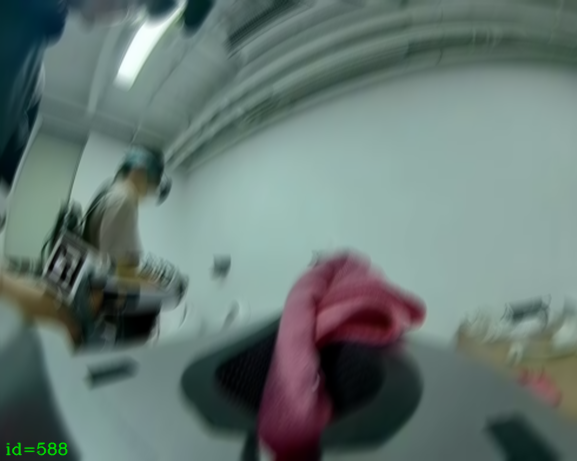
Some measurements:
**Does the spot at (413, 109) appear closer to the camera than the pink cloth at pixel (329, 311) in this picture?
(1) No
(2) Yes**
(1)

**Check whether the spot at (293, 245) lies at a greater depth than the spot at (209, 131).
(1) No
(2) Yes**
(1)

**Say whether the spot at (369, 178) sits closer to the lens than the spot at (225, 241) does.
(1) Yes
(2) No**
(1)

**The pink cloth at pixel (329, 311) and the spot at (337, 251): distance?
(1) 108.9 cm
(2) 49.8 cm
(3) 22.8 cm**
(1)

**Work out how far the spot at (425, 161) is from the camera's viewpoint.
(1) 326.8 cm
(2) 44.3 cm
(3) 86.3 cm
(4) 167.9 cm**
(3)

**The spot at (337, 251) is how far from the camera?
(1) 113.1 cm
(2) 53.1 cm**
(1)

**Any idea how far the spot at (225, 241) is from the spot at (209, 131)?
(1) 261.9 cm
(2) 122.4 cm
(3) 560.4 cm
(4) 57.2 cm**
(2)

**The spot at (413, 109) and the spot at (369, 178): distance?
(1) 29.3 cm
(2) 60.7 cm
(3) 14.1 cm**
(2)

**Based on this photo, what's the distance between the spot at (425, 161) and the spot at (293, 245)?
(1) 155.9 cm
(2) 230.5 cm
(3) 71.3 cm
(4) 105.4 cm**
(4)

